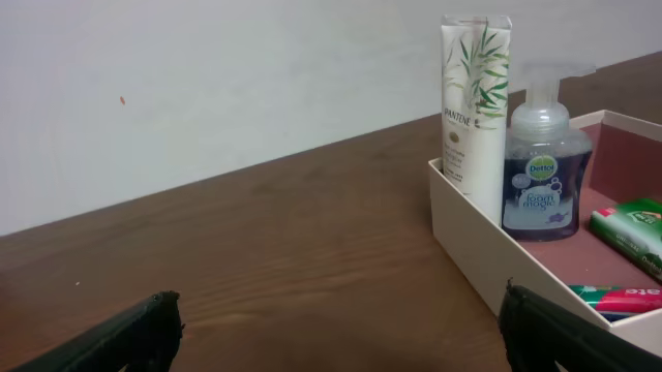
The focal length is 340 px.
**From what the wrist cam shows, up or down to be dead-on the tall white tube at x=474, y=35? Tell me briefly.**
Looks like up.

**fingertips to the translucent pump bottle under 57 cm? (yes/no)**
yes

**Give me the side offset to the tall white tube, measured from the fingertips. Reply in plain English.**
10 cm to the right to line up with the tall white tube.

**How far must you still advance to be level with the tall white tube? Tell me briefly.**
The tall white tube is 18 cm ahead.

